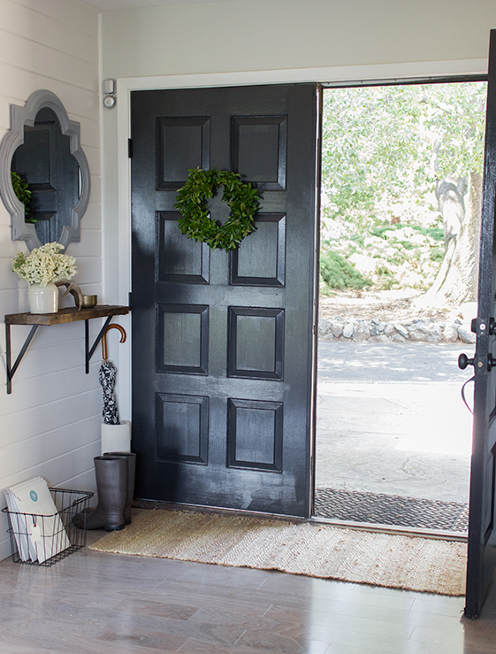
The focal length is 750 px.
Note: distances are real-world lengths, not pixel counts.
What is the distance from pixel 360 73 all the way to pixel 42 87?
1.49 meters

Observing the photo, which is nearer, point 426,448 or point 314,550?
point 314,550

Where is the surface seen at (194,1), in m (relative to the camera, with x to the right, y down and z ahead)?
(-0.27, -1.61, 3.68)

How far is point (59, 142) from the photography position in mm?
3560

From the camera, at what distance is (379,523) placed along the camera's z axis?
12.7 feet

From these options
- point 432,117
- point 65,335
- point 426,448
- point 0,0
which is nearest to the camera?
point 0,0

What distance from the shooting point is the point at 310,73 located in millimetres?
3574

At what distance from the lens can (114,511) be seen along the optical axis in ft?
11.9

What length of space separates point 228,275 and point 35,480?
4.43 feet

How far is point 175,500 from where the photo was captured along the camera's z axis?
3985mm

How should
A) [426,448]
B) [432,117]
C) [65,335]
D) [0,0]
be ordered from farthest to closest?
[432,117] → [426,448] → [65,335] → [0,0]

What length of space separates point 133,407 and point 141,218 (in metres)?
1.01

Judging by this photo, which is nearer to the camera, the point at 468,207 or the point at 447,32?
the point at 447,32

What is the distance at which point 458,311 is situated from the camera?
9.70 metres

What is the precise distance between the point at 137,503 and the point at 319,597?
55.0 inches

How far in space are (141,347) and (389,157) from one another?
6.17m

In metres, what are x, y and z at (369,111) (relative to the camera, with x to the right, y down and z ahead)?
(1.44, -2.57, 8.89)

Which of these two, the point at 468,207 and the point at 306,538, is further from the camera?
the point at 468,207

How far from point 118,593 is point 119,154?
2.17 m

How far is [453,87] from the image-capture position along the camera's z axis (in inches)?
349

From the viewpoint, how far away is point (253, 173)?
3.70m

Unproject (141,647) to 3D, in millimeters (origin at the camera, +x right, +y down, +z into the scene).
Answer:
(-363, 1086, 2544)

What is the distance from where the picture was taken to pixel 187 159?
3803mm
